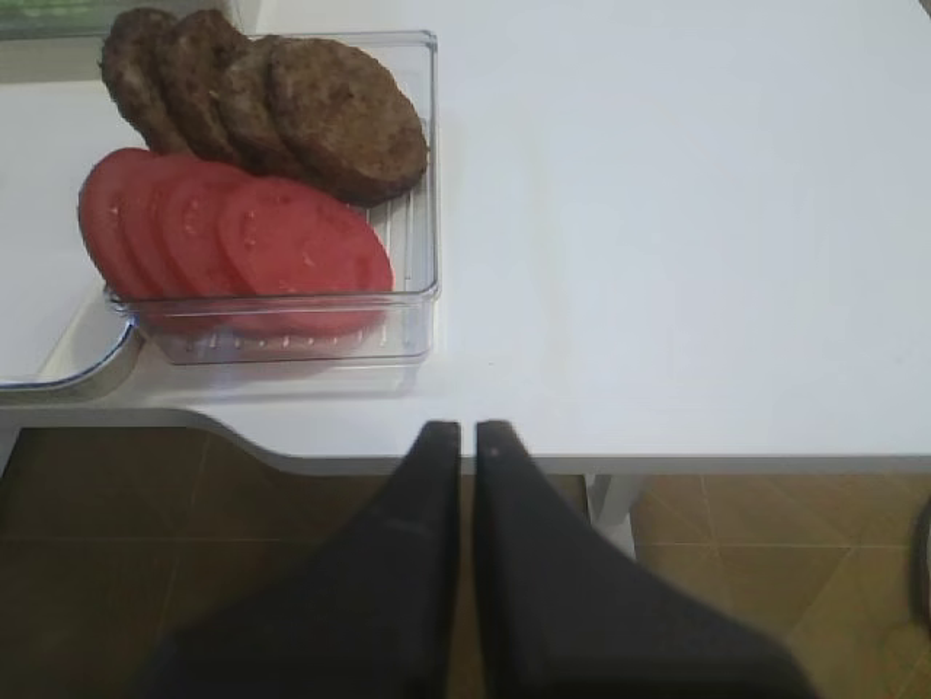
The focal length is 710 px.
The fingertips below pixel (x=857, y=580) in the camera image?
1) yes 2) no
2) no
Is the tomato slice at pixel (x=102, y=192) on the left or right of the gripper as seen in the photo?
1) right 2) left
2) left
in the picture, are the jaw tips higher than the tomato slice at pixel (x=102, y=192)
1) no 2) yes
1) no
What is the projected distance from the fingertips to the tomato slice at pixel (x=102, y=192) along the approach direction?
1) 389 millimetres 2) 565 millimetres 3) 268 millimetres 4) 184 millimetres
4) 184 millimetres
